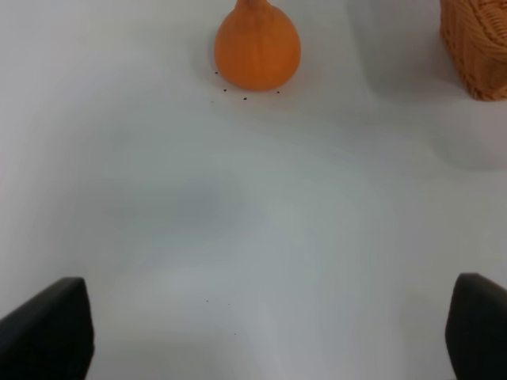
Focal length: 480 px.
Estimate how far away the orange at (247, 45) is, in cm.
46.9
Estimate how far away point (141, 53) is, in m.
0.515
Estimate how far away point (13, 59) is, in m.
0.517
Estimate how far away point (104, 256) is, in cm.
39.0
